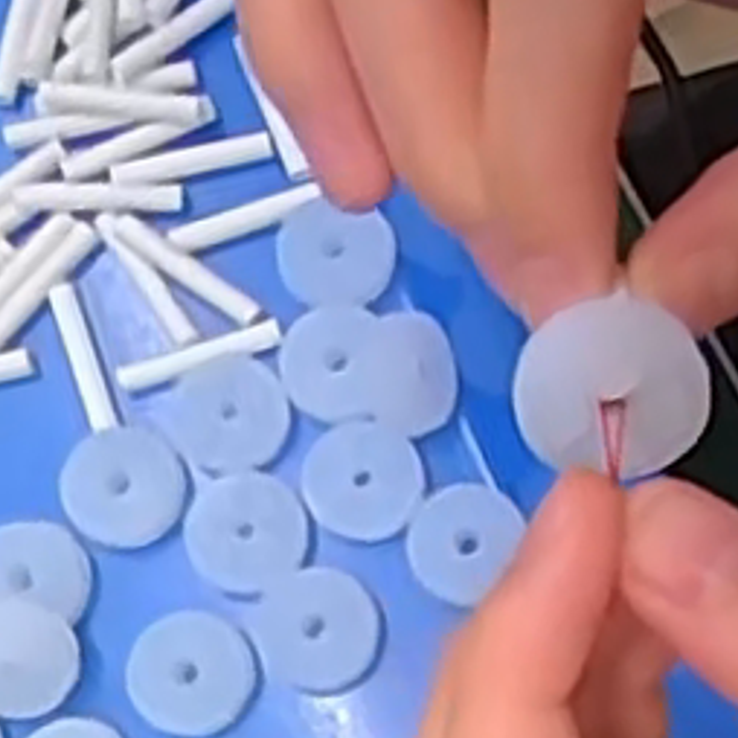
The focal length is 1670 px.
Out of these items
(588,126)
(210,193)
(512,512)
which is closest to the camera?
(588,126)

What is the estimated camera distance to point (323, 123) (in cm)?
19.8

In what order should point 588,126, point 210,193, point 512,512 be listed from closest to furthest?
point 588,126, point 512,512, point 210,193

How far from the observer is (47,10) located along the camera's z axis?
329mm

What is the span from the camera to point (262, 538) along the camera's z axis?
0.955 feet

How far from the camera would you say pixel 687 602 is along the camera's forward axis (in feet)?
0.53

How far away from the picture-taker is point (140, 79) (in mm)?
321

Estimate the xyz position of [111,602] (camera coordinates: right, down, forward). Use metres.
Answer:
(-0.045, 0.042, 0.299)

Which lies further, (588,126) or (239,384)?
(239,384)

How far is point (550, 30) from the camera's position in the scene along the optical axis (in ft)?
0.56

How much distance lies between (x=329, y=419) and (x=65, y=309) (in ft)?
0.18

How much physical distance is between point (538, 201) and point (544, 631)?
1.89 inches

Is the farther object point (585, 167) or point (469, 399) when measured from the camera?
point (469, 399)

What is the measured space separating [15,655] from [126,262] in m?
0.07

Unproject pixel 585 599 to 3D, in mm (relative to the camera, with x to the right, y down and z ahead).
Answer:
(20, 22, 155)

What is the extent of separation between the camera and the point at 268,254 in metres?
0.31

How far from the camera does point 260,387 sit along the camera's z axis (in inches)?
11.86

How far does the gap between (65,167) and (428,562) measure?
0.334 feet

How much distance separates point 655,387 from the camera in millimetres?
177

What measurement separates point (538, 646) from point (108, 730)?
151 mm

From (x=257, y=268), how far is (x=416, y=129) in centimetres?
12.6

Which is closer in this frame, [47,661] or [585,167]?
[585,167]

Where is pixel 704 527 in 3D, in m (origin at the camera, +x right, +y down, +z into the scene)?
(0.033, 0.015, 0.161)
